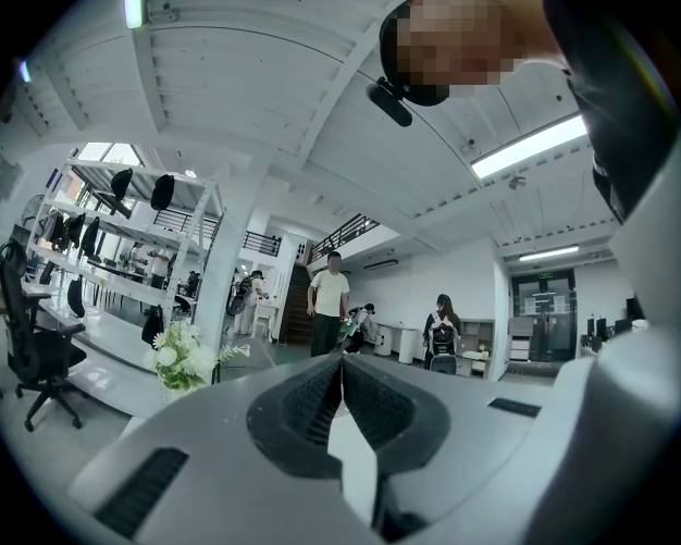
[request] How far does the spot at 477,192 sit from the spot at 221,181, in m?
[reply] They're about 5.398 metres apart.
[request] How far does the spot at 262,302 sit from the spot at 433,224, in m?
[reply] They're about 3.513 metres apart.
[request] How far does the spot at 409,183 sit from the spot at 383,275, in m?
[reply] They're about 2.750 metres apart.
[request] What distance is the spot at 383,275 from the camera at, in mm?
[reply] I'd say 4266 millimetres.
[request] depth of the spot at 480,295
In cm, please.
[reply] I'd say 225.1 centimetres.
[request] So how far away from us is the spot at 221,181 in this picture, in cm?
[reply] I'd say 344.8 centimetres.
